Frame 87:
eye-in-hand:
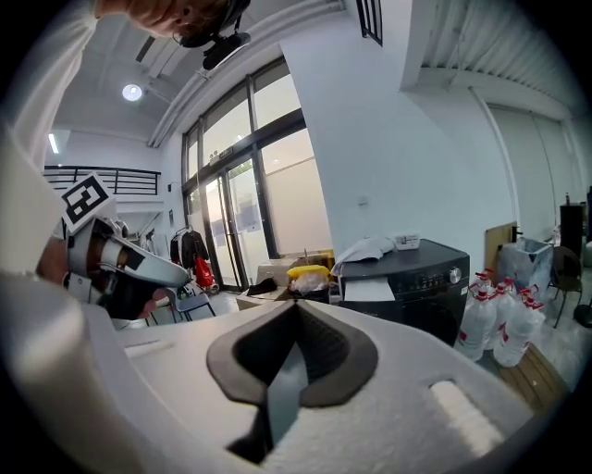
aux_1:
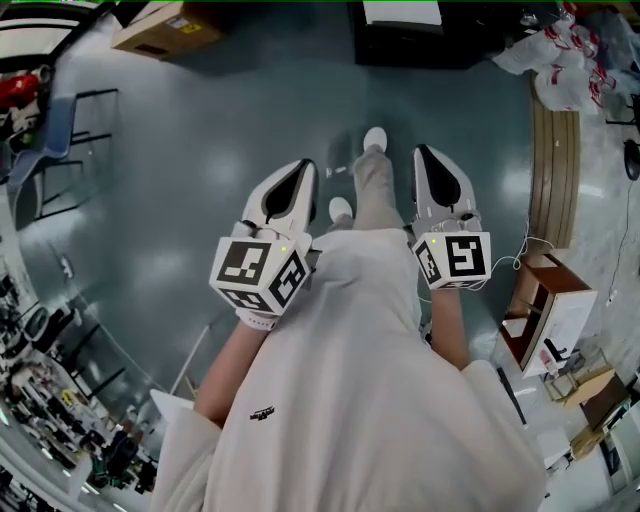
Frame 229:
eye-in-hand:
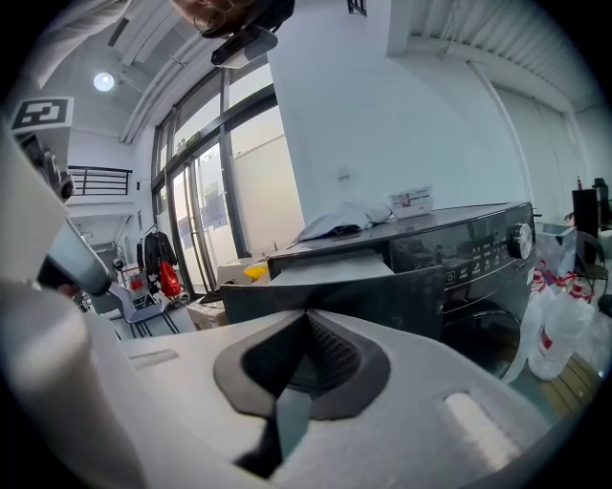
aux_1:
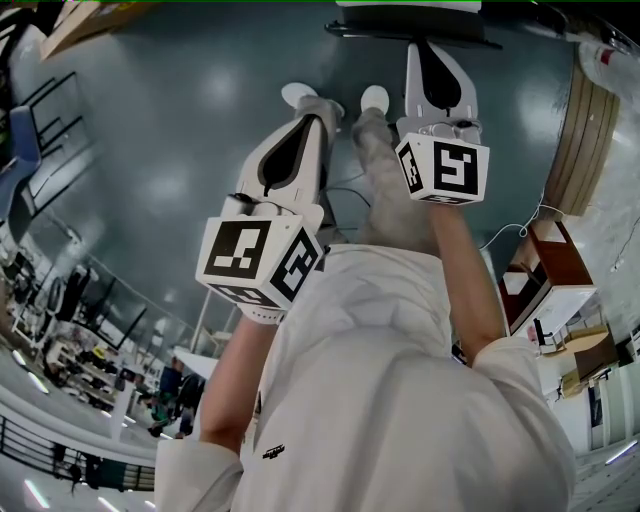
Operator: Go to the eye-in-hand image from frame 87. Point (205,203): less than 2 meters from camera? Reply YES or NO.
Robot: NO
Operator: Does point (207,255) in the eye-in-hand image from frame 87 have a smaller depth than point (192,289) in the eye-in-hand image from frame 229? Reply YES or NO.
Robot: NO
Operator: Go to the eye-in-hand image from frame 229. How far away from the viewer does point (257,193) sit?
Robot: 1.52 meters
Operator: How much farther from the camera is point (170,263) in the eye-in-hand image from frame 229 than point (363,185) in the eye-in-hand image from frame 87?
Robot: 0.74 meters
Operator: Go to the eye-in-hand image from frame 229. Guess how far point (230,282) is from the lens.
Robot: 1.15 meters
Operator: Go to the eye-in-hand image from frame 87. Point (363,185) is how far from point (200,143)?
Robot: 3.50 meters
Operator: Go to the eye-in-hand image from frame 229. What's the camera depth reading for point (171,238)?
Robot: 2.06 meters
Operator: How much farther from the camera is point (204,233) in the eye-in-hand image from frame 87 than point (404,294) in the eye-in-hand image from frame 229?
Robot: 2.51 meters
